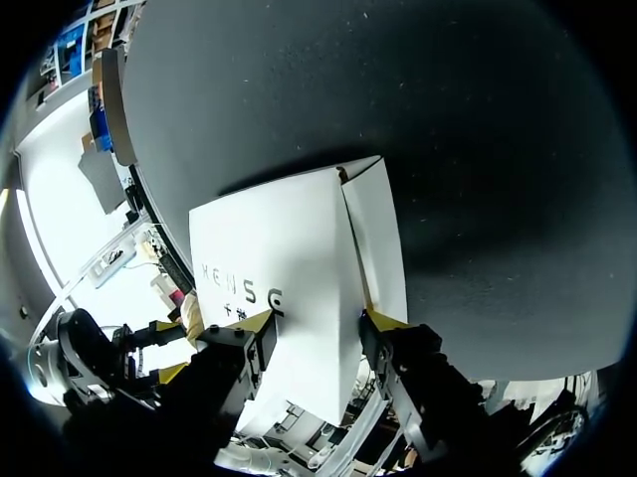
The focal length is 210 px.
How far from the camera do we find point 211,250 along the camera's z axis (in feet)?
0.564

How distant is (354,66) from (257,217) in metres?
0.100

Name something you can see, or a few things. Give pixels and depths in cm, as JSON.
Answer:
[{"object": "box", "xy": [290, 269], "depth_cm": 10.9}]

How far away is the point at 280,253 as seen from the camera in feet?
0.366

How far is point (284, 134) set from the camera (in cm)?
12.3

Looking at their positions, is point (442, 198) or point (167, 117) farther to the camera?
point (167, 117)

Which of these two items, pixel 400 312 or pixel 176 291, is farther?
pixel 176 291

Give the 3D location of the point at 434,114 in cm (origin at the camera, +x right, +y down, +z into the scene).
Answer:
(5.0, -5.5, 7.1)

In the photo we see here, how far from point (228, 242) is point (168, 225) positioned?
554 mm

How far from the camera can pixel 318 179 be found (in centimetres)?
8.9

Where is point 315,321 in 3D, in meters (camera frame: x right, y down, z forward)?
(-0.003, 0.044, 0.105)

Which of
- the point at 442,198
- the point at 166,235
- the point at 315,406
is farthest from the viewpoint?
the point at 166,235

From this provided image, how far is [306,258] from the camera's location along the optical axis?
0.101 metres

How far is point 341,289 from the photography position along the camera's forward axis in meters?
0.095

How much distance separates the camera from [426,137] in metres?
0.080

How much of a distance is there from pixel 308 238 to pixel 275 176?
7.6 cm

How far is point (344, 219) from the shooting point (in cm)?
9.0

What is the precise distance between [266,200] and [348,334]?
0.281ft
